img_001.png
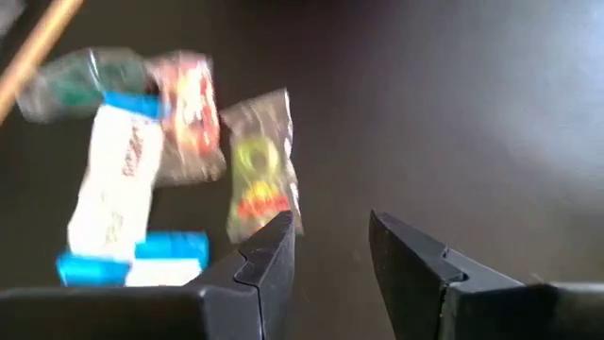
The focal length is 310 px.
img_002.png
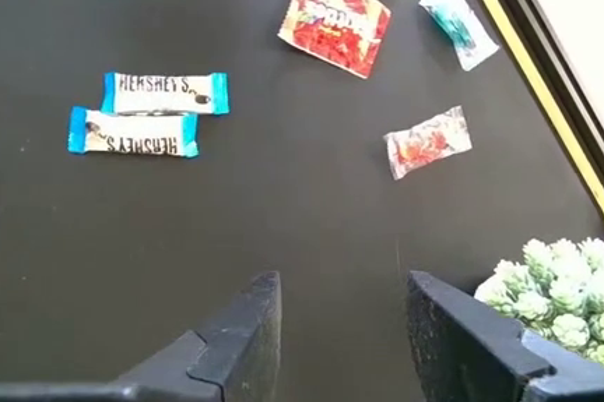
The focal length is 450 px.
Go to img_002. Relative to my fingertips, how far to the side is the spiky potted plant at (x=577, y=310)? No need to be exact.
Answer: About 166 mm to the right.
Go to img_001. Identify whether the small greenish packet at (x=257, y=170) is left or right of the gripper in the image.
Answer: That's left.
